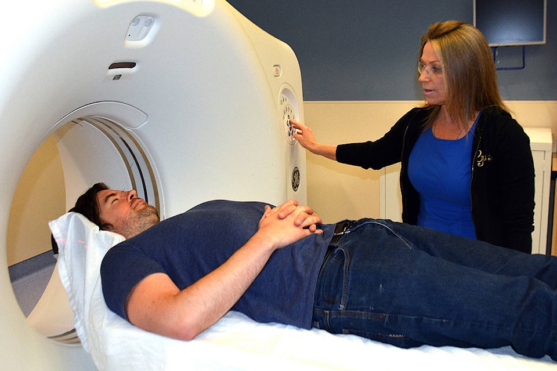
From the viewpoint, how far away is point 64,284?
141 cm

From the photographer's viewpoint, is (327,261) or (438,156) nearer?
(327,261)

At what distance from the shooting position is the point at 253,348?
109 centimetres

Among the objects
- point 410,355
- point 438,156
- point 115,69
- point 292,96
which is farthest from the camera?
point 292,96

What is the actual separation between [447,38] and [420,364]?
992mm

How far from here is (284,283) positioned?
121 cm

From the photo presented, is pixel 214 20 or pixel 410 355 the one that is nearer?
pixel 410 355

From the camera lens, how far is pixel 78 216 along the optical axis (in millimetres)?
1453

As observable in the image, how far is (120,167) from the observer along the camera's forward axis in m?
1.84

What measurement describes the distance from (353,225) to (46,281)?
6.25 ft

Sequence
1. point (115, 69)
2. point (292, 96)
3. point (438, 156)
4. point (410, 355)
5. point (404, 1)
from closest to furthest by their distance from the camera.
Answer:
point (410, 355)
point (115, 69)
point (438, 156)
point (292, 96)
point (404, 1)

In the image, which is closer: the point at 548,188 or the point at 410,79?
the point at 548,188

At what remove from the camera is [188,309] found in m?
1.07

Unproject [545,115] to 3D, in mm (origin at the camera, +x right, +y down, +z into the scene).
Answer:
(1456, -385, 2854)

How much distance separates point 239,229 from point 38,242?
6.00 feet

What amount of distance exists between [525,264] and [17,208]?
2399 millimetres

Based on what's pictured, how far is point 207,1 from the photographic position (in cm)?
144

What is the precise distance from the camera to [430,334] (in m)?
1.06

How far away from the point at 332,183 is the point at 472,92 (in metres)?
1.85

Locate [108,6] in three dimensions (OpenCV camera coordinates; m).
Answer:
(-0.35, -0.37, 1.07)

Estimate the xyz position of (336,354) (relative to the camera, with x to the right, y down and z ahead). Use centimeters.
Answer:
(12, 34, 107)

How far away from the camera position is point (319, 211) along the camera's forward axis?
137 inches

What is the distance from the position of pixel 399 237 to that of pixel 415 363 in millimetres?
341
